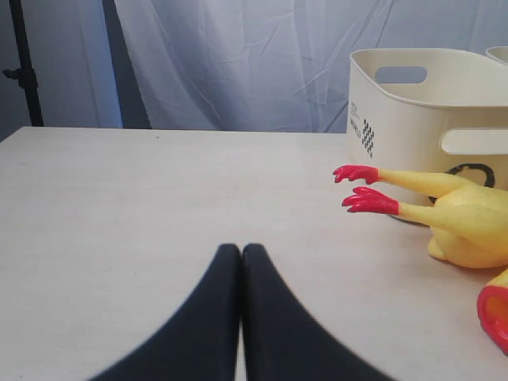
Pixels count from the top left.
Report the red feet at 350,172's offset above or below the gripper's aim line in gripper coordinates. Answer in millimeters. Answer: The up/down offset of the red feet at 350,172 from the tool axis, in gripper coordinates, is 74 mm down.
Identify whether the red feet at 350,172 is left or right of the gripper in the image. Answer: It's right for the red feet at 350,172.
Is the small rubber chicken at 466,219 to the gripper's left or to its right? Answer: Right, that's it.
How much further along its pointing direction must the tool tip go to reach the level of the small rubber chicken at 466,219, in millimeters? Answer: 212 mm.
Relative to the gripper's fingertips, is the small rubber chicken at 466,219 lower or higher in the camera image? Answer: In the camera image, the small rubber chicken at 466,219 appears higher than the gripper's fingertips.
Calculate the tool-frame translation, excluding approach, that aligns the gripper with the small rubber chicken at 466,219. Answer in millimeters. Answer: It's 191 mm to the right and 97 mm down.
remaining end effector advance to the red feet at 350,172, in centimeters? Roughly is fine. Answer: 26 cm or so.
